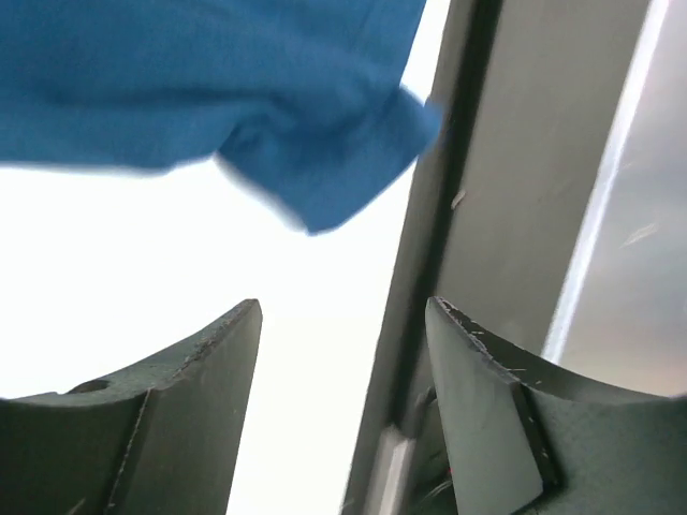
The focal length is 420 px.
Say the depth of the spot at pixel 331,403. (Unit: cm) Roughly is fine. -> I'd say 27cm.
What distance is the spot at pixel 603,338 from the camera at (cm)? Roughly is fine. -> Roughly 35cm.
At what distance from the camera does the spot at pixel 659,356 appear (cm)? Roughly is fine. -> Roughly 39cm.
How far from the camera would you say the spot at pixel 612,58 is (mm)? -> Around 277mm.
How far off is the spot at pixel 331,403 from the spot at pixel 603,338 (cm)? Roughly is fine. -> Approximately 25cm.
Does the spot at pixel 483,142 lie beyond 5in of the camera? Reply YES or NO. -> YES
